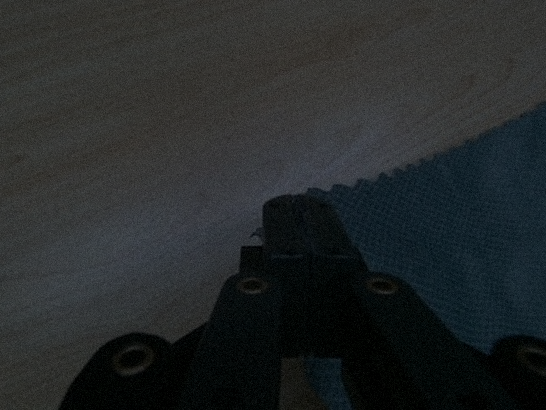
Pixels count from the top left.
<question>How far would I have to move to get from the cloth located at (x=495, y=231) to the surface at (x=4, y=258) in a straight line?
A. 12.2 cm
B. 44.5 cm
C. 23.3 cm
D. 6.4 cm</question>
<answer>C. 23.3 cm</answer>
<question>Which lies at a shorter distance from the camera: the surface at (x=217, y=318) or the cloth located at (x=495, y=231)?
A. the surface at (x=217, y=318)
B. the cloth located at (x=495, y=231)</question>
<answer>A. the surface at (x=217, y=318)</answer>
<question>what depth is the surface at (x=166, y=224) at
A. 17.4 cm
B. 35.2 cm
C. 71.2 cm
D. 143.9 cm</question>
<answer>A. 17.4 cm</answer>
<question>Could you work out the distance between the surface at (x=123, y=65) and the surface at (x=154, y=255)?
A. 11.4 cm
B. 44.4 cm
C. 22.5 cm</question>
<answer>A. 11.4 cm</answer>
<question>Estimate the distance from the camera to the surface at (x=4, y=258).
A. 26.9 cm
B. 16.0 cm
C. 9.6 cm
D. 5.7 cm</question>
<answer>B. 16.0 cm</answer>
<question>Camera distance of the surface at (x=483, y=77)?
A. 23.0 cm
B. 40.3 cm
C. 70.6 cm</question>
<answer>A. 23.0 cm</answer>
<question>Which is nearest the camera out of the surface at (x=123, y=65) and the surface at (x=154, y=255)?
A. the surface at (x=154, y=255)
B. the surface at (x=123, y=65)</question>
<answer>A. the surface at (x=154, y=255)</answer>
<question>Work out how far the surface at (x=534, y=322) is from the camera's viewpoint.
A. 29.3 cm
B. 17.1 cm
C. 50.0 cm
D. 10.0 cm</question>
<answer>B. 17.1 cm</answer>
